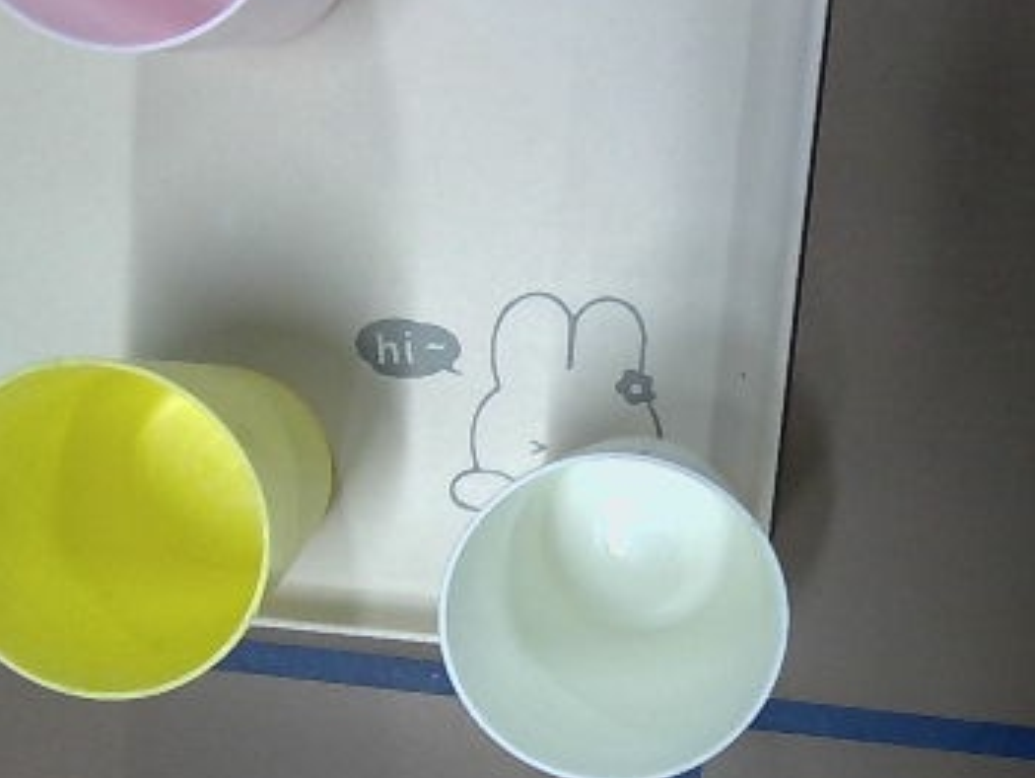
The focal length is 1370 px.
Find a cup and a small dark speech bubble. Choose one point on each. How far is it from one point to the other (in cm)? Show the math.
Cup: pixel (122, 504), depth ≈ 35.8 cm
Small dark speech bubble: pixel (397, 347), depth ≈ 37.7 cm
Gap in the image plane ≈ 8.0 cm
Depth gap = 37.7 - 35.8 = 1.9 cm
Straight-line distance = sqrt(gap in the image plane^2 + depth gap^2) = sqrt(8.0^2 + 1.9^2) = 8.2 cm
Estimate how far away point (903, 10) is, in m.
0.361
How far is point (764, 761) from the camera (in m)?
0.398
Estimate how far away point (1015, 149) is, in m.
0.367
